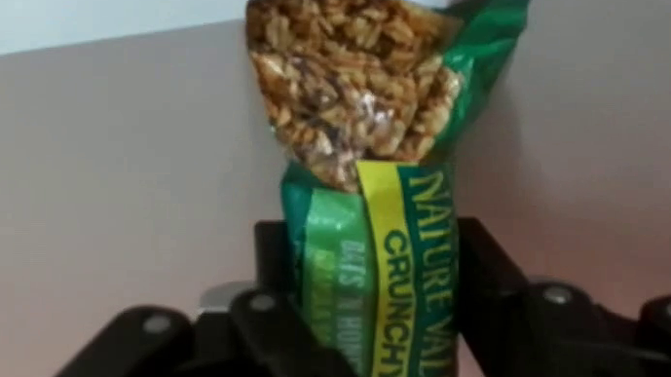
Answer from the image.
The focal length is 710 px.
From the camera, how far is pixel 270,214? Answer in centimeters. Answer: Pixel 270,214 sits about 17.8 cm away.
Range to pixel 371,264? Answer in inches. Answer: Somewhere near 5.6 in.
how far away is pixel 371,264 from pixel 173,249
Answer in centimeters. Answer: Just about 6.7 cm.
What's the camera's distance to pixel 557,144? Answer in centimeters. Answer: Depth: 16.8 cm.
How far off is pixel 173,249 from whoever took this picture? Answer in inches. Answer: 7.4 in or so.
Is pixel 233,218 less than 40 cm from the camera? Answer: yes
